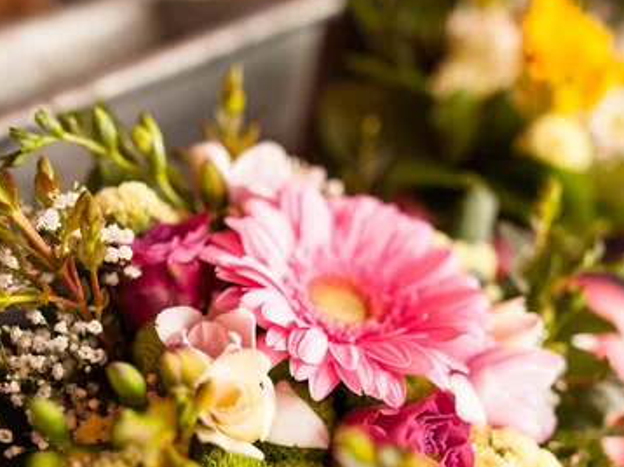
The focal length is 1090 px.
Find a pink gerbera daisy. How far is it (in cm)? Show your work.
Pixel: (351, 291)
Edges: (215, 236), (483, 347)
Size in the image = sqrt((483 - 215)**2 + (347 - 236)**2) = 290 px
Actual size ~ 10.3 cm
Depth = focal length * actual size / size in the image = 1090 * 10.3 / 290 = 38.7 cm
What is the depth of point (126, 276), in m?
0.386
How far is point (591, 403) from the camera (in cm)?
45.8
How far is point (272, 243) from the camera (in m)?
0.386
